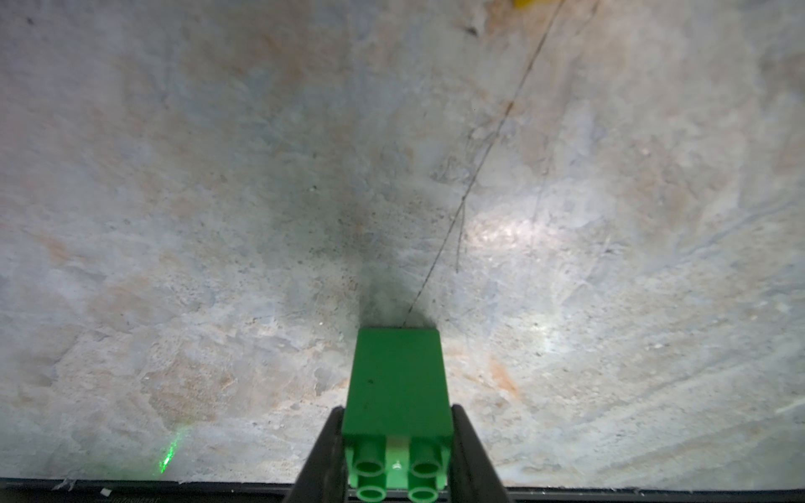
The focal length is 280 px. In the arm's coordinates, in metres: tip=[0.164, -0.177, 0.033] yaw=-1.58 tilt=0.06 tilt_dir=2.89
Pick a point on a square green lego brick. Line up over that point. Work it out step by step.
Square green lego brick: pixel (398, 383)
Where the gripper would land: (397, 416)
Error right in the picture ≈ 0.000 m
Error up in the picture ≈ 0.012 m
Picture right, in the arm's axes = (cos(yaw), sin(yaw)) = (cos(-1.58), sin(-1.58)) = (-0.009, -1.000)
Picture up, in the arm's axes = (-sin(yaw), cos(yaw)) = (1.000, -0.009)
Move = error right * picture right + error up * picture up = 0.000 * (-0.009, -1.000) + 0.012 * (1.000, -0.009) = (0.012, 0.000) m
Goal = tip + move = (0.164, -0.177) + (0.012, 0.000) = (0.176, -0.177) m
Distance to move = sqrt(0.012^2 + 0.000^2) = 0.012 m
Lined up already (within 0.02 m)? 0.012 < 0.02, so yes
